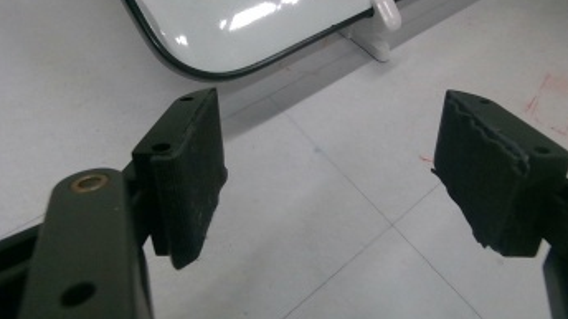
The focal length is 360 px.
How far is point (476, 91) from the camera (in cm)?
20.9
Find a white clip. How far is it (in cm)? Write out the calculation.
Pixel: (369, 32)
Opposite edges: (364, 47), (397, 8)
Span in pixels = √((397 − 364)² + (47 − 8)²) = 51 px
Actual span ≈ 3.0 cm
Depth = focal length × actual span ÷ span in pixels = 360 × 3.0 ÷ 51 = 21.2 cm
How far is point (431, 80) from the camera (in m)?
0.211
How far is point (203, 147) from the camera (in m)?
0.093
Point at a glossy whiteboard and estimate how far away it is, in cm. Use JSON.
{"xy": [230, 7], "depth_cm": 15.7}
